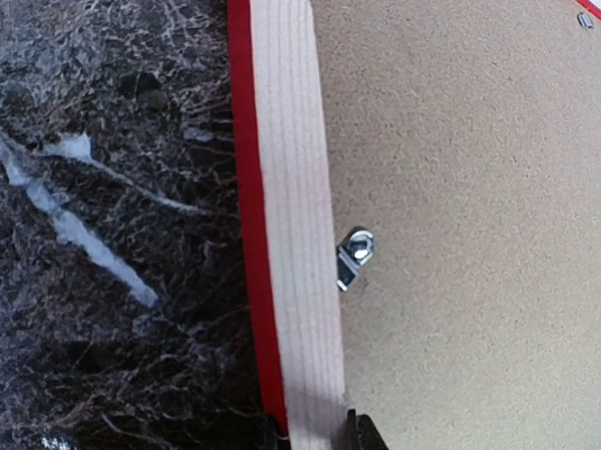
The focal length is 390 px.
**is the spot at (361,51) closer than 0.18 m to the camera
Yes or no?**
yes

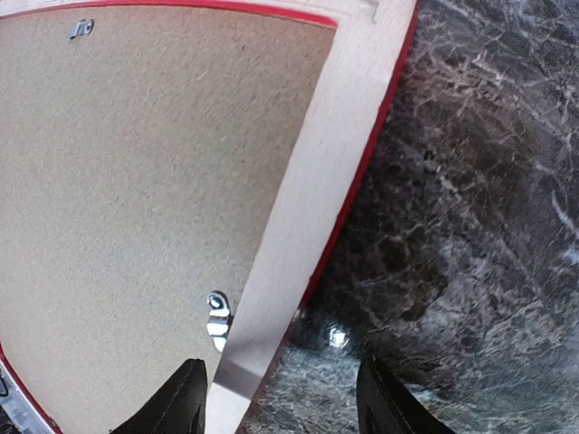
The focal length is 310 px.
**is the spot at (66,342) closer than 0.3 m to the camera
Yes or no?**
yes

